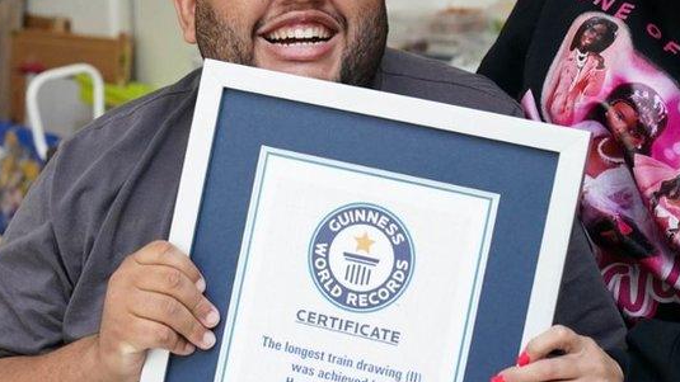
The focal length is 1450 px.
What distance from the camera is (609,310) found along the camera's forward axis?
5.94 feet

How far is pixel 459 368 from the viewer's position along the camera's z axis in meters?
1.53

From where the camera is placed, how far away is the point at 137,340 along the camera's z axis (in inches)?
62.5

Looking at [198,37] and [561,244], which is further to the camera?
[198,37]

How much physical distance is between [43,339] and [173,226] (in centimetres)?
36

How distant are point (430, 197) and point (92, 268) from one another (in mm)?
521

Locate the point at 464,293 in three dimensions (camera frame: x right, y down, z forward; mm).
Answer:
(132, 109, 1538)

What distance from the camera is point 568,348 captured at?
1552 millimetres

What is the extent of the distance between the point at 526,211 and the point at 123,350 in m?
0.47

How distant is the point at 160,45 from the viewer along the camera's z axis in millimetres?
5790

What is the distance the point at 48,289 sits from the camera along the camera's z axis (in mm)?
1875

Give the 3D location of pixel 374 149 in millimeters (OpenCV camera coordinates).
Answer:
(37, -45, 1564)

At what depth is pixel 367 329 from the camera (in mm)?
1549

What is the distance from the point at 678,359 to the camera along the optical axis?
5.33 ft

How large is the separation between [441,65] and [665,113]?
354 mm

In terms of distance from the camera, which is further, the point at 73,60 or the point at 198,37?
the point at 73,60

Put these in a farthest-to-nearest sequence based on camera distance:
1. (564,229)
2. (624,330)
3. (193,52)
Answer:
(193,52) → (624,330) → (564,229)

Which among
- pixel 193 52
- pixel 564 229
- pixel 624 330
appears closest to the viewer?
pixel 564 229

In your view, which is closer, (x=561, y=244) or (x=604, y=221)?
(x=561, y=244)

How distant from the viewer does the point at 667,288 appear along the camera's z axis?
1.87 metres

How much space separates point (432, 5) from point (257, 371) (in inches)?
127

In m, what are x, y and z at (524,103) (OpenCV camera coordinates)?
(0.26, -0.12, 2.03)

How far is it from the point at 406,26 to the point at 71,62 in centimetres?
201
